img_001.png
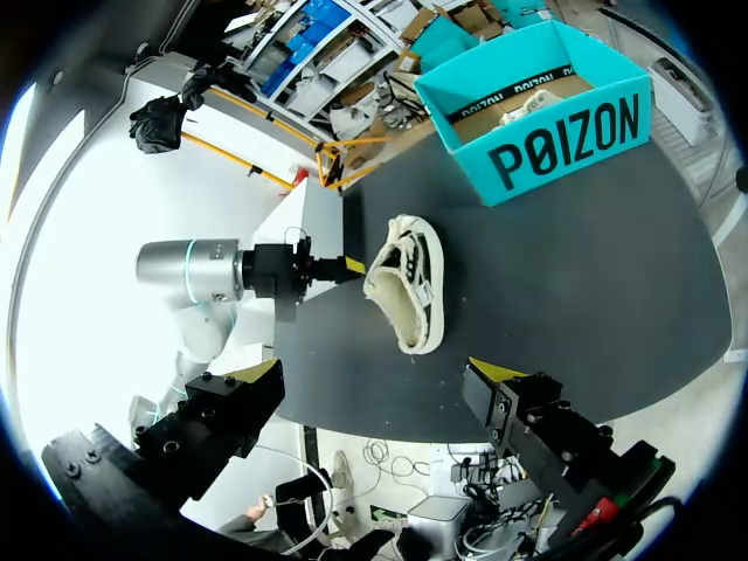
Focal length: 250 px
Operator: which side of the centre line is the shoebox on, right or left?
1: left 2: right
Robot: 2
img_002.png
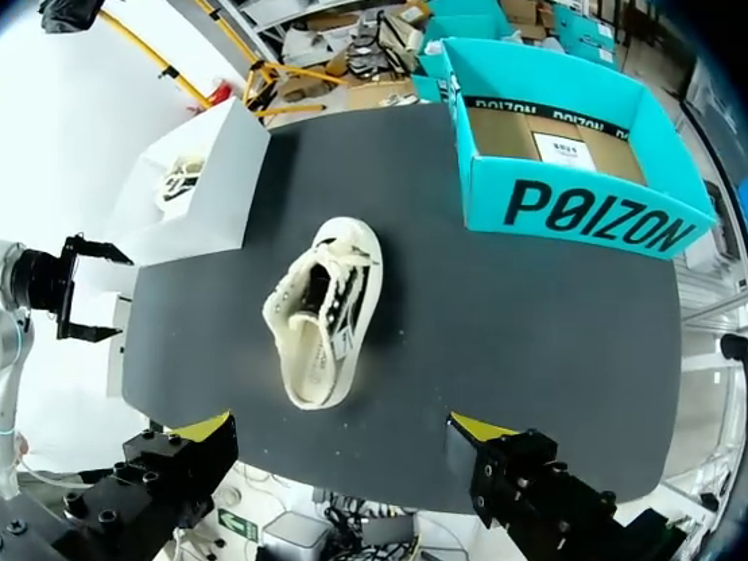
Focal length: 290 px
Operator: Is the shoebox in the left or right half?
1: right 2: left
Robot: 2
